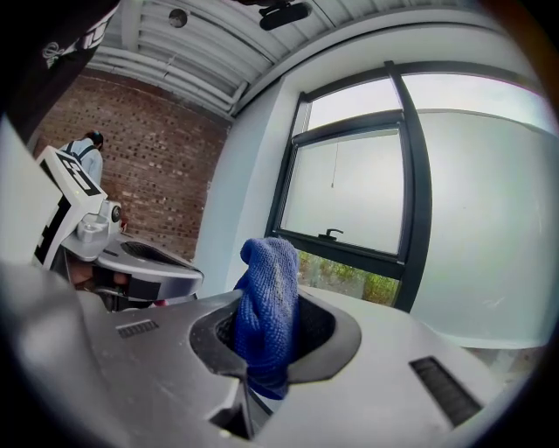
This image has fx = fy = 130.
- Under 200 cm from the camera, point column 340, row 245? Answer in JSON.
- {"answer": true}
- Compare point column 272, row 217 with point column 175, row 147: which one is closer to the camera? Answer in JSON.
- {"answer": "point column 272, row 217"}
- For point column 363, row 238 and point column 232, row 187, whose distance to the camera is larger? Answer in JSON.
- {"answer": "point column 232, row 187"}
